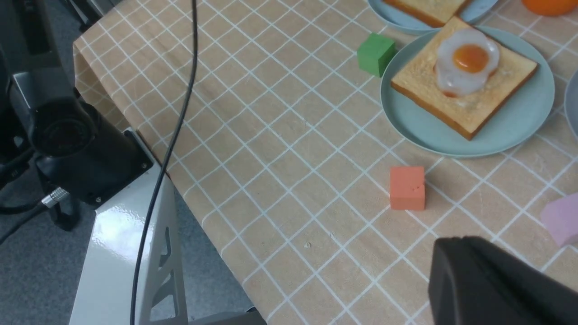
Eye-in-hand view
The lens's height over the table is 43.0 centimetres.
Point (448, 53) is 3.4 centimetres above the table.
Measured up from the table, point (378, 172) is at 0.0 centimetres.
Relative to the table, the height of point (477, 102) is 2.0 centimetres.
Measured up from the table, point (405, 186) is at 3.3 centimetres.
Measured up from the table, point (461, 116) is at 2.0 centimetres.
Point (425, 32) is 1.5 centimetres above the table.
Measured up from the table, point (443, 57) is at 3.3 centimetres.
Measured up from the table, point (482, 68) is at 3.0 centimetres.
